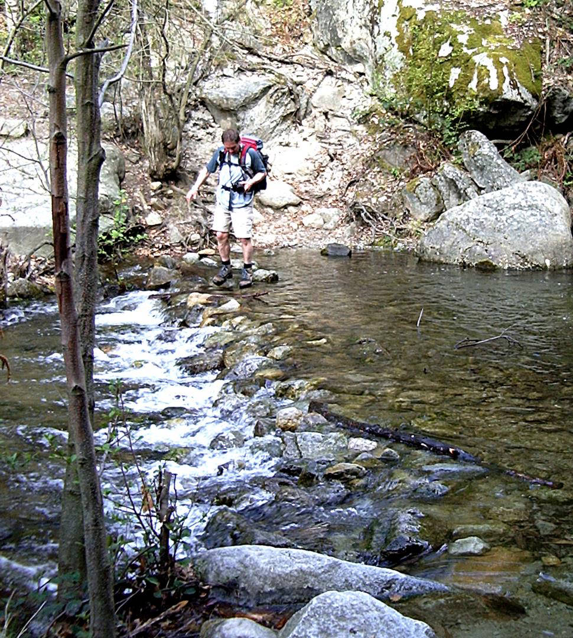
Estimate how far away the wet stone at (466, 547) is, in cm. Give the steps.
Opposite edges: (448, 548), (489, 546)
Physical size ~ 18.0 cm
Size in pixels = sqrt((489 - 448)**2 + (548 - 546)**2) = 41 px
Focal length ~ 610 px
Depth = focal length * physical size / size in pixels = 610 * 18.0 / 41 = 267.8 cm
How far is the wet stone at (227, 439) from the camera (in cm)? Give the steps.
Opposite edges: (209, 444), (245, 439)
Physical size ~ 23.8 cm
Size in pixels = sqrt((245 - 209)**2 + (444 - 439)**2) = 36 px
Depth = focal length * physical size / size in pixels = 610 * 23.8 / 36 = 403.3 cm
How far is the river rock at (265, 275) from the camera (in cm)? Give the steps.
Opposite edges: (252, 275), (278, 278)
Physical size ~ 36.6 cm
Size in pixels = sqrt((278 - 252)**2 + (278 - 275)**2) = 26 px
Depth = focal length * physical size / size in pixels = 610 * 36.6 / 26 = 858.7 cm
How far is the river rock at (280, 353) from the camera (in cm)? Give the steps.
Opposite edges: (266, 356), (291, 350)
Physical size ~ 22.9 cm
Size in pixels = sqrt((291 - 266)**2 + (356 - 350)**2) = 26 px
Depth = focal length * physical size / size in pixels = 610 * 22.9 / 26 = 537.3 cm
